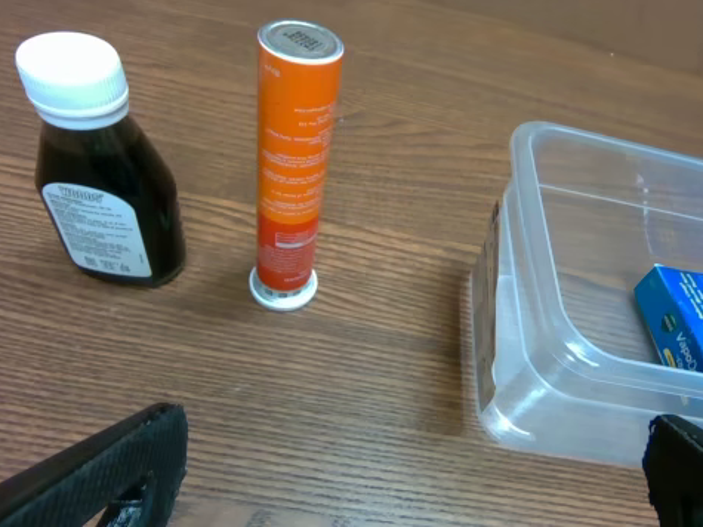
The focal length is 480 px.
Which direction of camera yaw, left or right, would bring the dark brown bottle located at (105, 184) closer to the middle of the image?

left

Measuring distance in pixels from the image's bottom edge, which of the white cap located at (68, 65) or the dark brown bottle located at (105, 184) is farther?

the white cap

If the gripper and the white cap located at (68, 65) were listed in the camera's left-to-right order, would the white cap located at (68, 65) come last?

no

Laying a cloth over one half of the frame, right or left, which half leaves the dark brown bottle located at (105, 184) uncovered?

right

